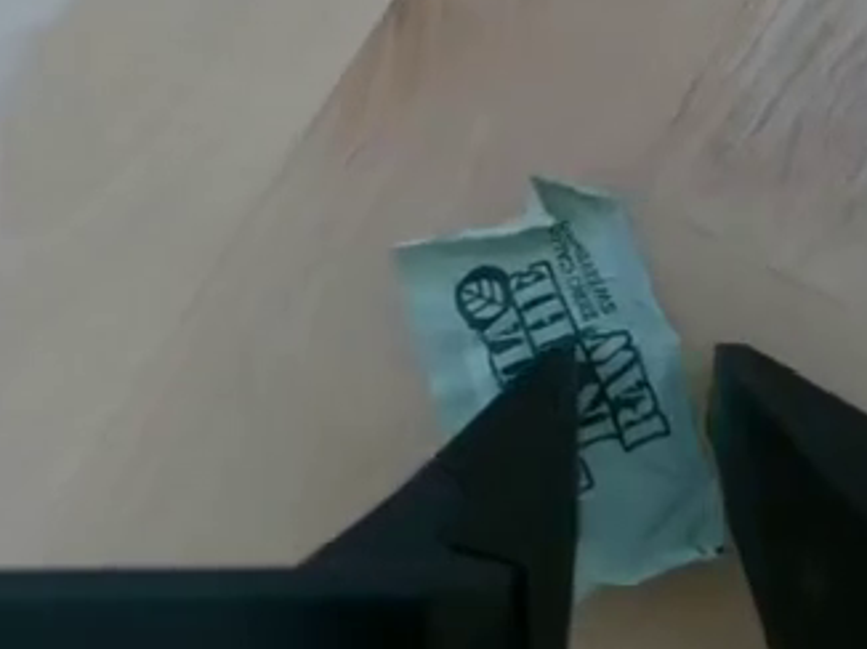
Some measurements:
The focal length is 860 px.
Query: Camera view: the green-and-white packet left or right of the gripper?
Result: Left!
